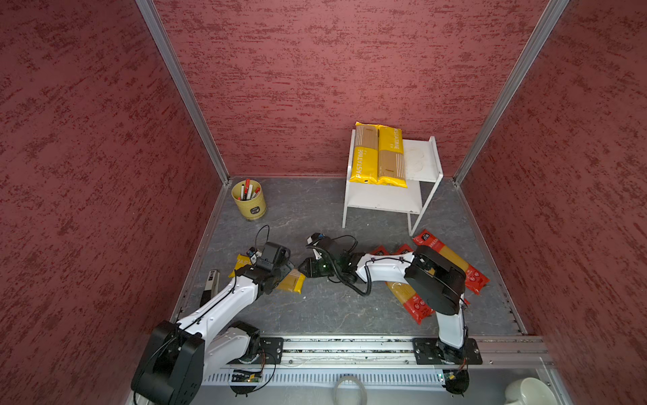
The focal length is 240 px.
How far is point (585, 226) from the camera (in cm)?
64.6
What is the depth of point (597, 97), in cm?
61.8
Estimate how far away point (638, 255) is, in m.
0.537
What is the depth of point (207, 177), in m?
1.112
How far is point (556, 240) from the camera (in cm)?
72.5
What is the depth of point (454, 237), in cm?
102.4
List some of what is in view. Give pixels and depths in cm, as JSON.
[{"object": "white cable loop", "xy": [351, 377], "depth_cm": 71.6}, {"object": "yellow chopstick holder cup", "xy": [248, 195], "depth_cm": 102.1}]
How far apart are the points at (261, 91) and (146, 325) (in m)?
0.863
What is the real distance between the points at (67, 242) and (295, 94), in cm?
76.5
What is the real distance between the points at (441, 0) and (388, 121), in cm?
40.3
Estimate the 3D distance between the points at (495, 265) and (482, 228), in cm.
16.7
